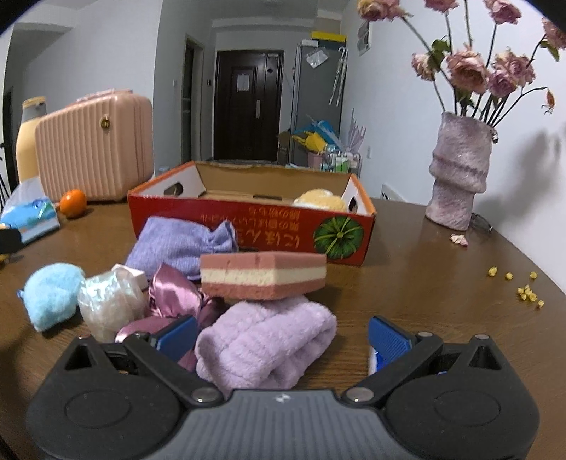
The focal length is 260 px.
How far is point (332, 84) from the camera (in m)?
2.451
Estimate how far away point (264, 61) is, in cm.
365.3
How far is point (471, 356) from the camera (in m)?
0.065
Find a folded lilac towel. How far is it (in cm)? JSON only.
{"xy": [265, 341], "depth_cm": 15.7}
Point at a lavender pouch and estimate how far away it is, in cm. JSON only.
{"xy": [180, 246], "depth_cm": 26.6}
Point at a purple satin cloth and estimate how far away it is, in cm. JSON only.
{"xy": [173, 292], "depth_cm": 18.0}
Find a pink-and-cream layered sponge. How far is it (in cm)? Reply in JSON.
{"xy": [264, 274], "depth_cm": 17.2}
